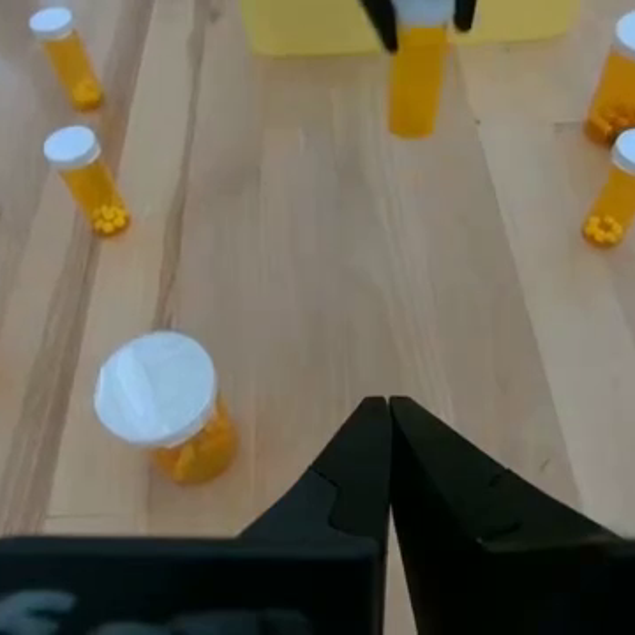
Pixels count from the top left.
> Give the sideways direction in the photo in which the white cap at (x=156, y=388) must be moved to align with the gripper.
right
> Within the camera frame, is the small amber medicine bottle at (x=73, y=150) situated up or down from the white cap at (x=156, y=388)?
up
> what side of the small amber medicine bottle is the gripper on, horizontally speaking, in this image?
right
> If the gripper moves 5 centimetres straight forward, do its fingertips overshoot the position level with the white cap at (x=156, y=388)? (Y/N)
N
